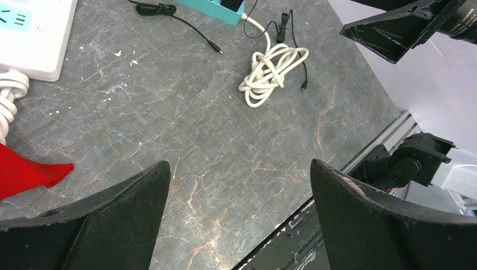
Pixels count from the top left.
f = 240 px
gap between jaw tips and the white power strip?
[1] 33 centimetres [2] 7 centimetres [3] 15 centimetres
[1]
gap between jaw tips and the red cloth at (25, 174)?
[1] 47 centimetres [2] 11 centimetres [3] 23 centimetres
[3]
